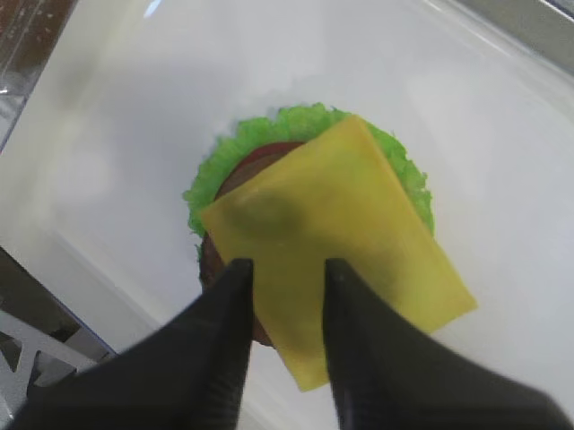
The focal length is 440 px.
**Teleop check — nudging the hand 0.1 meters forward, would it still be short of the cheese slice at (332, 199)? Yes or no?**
No.

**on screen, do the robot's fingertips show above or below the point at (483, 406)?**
Above.

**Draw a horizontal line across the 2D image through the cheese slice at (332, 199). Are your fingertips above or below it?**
Below.

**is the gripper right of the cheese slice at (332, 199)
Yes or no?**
No.

